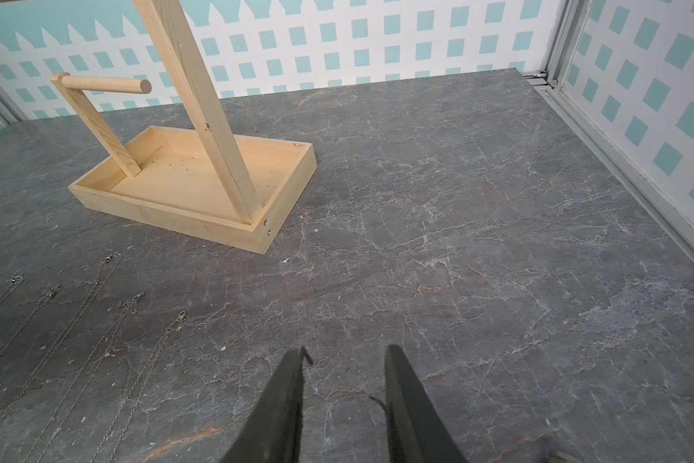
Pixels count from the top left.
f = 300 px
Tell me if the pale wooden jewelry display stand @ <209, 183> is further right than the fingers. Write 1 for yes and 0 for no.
0
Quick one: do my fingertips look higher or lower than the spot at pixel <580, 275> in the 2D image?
lower
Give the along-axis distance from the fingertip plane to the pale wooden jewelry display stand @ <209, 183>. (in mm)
334
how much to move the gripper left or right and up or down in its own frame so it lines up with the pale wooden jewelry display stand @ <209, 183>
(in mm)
left 197, down 80
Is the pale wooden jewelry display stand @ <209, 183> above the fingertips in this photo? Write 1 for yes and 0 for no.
1
